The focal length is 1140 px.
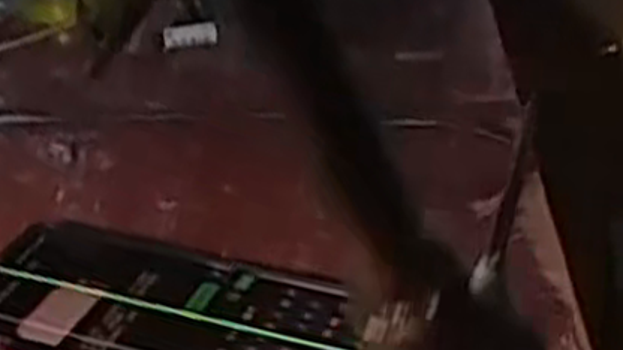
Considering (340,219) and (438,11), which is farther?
(438,11)

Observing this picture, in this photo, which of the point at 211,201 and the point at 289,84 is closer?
the point at 211,201

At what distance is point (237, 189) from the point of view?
1.578 feet

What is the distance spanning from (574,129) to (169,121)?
1.259ft

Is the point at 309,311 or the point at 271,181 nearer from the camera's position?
the point at 309,311

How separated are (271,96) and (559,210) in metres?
0.394

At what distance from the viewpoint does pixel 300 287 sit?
40.4cm

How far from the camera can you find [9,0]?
2.096ft

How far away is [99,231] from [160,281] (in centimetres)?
5.6

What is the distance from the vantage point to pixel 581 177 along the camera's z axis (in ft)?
2.759

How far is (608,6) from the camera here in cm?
91.3

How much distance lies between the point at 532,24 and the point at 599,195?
0.151 metres

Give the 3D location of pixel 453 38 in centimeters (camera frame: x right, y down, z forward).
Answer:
(7.3, -7.1, 58.7)

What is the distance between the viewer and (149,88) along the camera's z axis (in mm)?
562

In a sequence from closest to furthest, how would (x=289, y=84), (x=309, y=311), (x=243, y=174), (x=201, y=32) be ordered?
(x=309, y=311), (x=243, y=174), (x=289, y=84), (x=201, y=32)

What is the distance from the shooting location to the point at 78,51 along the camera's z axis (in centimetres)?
60.4

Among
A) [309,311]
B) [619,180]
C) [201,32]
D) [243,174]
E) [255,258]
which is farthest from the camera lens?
[619,180]

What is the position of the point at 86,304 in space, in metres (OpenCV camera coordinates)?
(-0.079, 0.045, 0.403)

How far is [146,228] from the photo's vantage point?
0.465 meters

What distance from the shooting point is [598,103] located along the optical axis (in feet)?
2.646

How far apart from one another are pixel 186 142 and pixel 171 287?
122 mm

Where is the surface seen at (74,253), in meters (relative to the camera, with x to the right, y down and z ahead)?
(-0.090, 0.030, 0.437)

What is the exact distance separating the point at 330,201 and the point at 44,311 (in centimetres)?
12.6
